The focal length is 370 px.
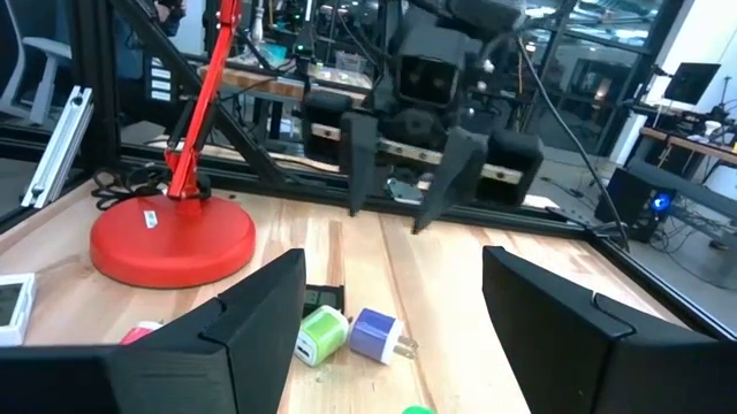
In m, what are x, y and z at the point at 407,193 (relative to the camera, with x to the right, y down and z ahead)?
(0.061, -0.014, 0.571)

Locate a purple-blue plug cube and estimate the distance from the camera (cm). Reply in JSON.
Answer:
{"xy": [374, 331], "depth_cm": 28.6}

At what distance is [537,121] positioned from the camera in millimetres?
4846

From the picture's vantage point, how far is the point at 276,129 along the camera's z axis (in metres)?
2.819

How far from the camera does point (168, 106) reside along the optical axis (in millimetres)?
1524

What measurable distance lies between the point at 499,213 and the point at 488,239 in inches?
3.02

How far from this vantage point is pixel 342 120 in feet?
0.929

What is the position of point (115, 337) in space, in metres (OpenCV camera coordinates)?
(-0.180, 0.096, 0.266)

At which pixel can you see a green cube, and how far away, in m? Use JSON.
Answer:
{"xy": [320, 335], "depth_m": 0.273}

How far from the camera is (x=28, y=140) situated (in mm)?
484

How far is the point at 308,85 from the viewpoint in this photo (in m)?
1.435

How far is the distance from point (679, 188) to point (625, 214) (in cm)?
40.3

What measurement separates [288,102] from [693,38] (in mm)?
4862

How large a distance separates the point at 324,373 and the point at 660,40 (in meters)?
5.852

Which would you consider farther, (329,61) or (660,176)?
(660,176)

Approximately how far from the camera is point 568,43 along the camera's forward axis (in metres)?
4.675

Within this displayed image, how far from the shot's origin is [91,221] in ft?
1.263

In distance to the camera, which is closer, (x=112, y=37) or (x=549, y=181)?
(x=112, y=37)

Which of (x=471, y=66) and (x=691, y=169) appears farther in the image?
(x=691, y=169)
